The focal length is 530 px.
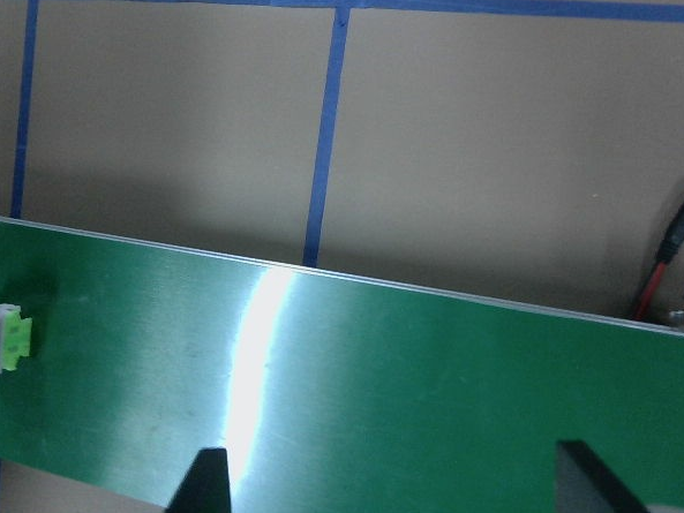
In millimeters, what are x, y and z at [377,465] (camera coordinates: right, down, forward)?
(19, 113, 288)

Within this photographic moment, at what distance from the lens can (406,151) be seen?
1.115 ft

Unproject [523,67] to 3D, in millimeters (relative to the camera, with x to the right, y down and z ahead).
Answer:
(110, -114, 321)

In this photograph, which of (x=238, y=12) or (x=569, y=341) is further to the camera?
(x=238, y=12)

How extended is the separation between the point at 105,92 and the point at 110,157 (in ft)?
0.155

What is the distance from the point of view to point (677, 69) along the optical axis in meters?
0.300

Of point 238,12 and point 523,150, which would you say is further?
point 238,12

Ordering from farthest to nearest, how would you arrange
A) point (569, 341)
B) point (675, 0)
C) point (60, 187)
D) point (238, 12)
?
point (60, 187) → point (238, 12) → point (675, 0) → point (569, 341)

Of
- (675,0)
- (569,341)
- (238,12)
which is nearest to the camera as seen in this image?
(569,341)

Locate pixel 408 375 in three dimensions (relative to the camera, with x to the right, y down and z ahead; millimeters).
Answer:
(35, 63, 282)

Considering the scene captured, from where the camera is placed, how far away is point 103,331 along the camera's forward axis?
324 mm

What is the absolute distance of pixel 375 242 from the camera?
1.138 feet

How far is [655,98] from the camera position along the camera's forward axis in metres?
0.304

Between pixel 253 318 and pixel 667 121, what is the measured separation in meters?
0.262

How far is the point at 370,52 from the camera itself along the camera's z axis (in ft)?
1.126

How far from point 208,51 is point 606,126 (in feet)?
0.864

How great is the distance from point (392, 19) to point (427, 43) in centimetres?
2.8

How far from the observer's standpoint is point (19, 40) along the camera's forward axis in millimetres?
409

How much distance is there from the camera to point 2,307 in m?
0.326

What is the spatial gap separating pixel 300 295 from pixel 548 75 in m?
0.197

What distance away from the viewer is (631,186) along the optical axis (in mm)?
308

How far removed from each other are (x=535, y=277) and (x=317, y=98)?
0.180 meters

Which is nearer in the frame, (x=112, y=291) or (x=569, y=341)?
(x=569, y=341)
